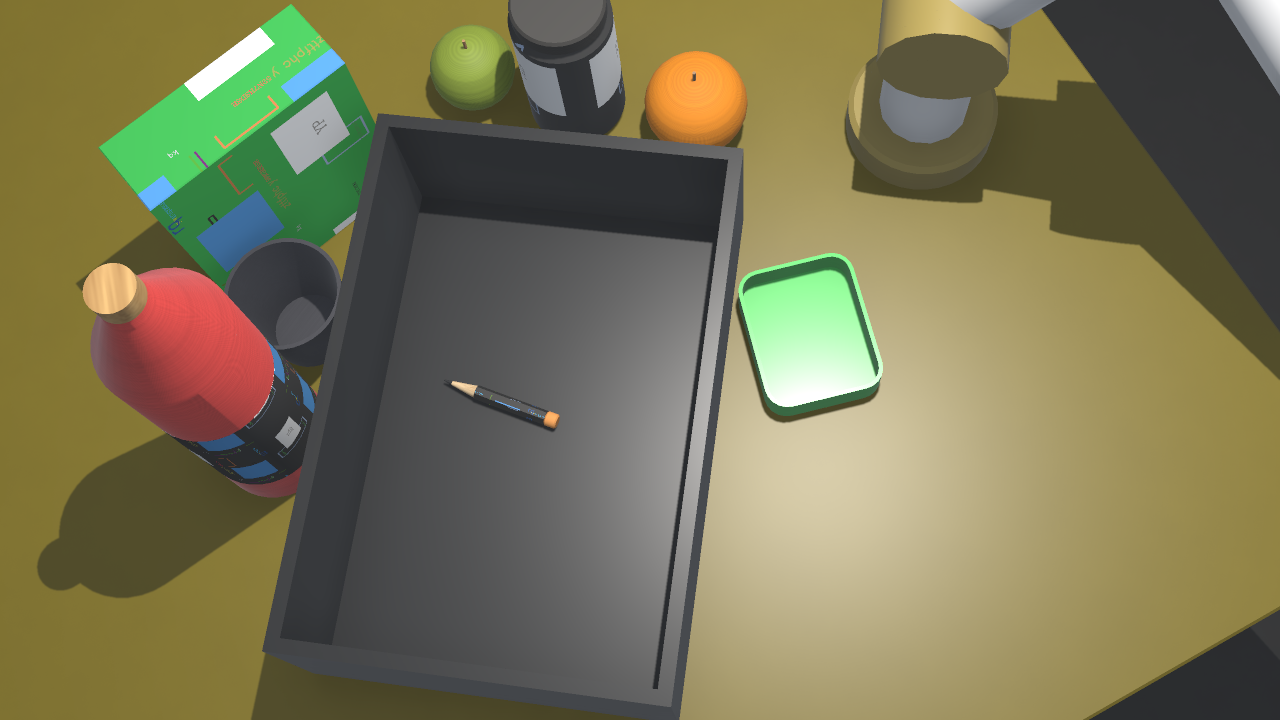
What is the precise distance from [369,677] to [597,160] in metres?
0.392

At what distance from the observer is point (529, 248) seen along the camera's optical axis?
1.137 metres

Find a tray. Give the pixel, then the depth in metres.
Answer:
[809, 334], 1.100 metres

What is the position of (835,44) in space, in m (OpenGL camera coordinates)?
(0.155, 0.251, -1.179)

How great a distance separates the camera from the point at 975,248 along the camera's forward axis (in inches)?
43.96

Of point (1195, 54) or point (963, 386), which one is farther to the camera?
point (1195, 54)

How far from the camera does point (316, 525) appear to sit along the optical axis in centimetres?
98.5

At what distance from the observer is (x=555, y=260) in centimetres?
113.2

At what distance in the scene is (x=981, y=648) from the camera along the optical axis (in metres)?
1.023

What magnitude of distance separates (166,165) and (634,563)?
41.8 centimetres

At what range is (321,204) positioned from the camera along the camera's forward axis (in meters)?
1.105

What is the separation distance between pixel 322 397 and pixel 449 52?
0.305 meters

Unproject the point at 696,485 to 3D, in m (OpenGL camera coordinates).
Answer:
(0.036, -0.080, -0.950)

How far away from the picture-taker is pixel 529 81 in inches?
42.98

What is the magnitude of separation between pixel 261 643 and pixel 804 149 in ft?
1.798

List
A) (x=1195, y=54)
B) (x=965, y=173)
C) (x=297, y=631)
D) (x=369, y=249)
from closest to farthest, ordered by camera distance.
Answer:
(x=297, y=631) < (x=369, y=249) < (x=965, y=173) < (x=1195, y=54)

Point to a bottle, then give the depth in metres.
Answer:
[201,373], 0.866 metres

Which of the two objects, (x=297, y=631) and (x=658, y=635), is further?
(x=658, y=635)

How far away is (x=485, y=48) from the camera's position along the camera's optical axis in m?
1.131
